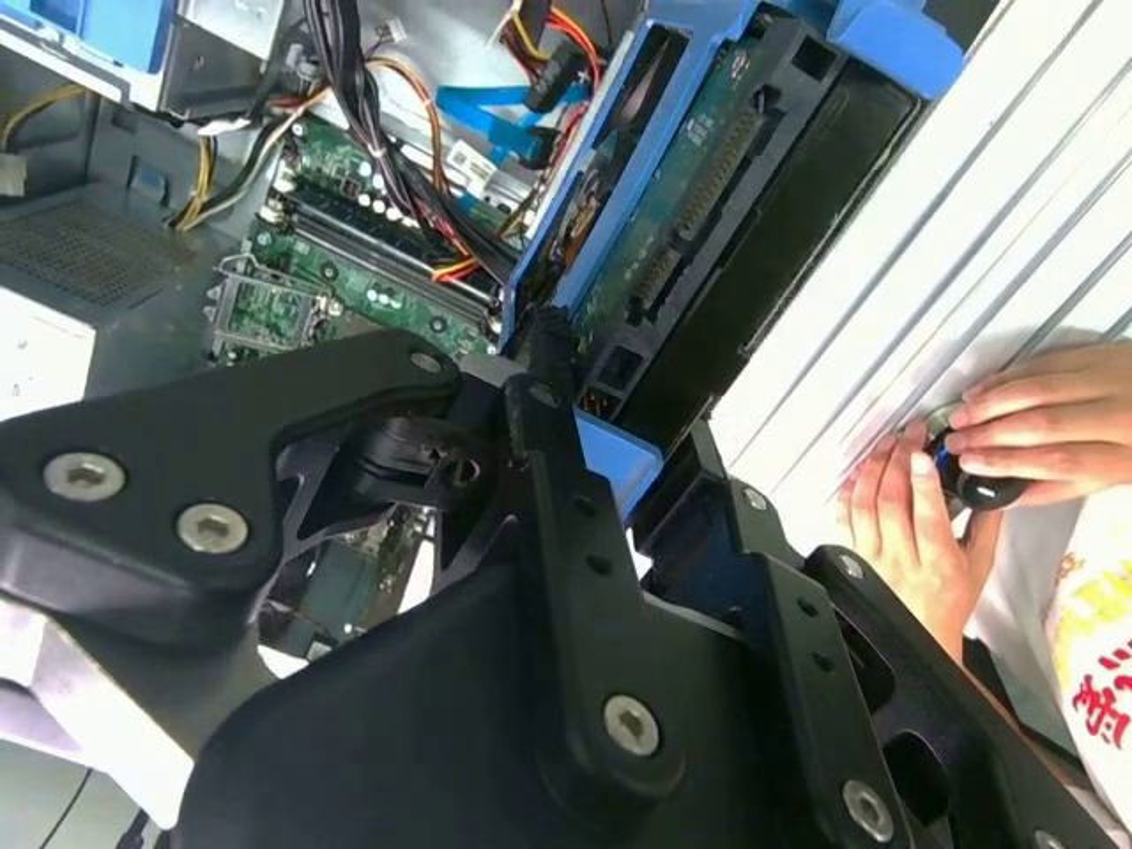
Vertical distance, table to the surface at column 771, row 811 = 0.399 meters
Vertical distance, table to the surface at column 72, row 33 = 0.164 meters
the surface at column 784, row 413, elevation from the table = 0.000 meters
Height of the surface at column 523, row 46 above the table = 0.137 meters
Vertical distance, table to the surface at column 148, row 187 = 0.000 meters
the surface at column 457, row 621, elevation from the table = 0.387 meters
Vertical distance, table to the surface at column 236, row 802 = 0.411 meters
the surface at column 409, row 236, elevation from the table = 0.022 meters
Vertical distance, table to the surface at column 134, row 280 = 0.098 meters
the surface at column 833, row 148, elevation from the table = 0.329 meters
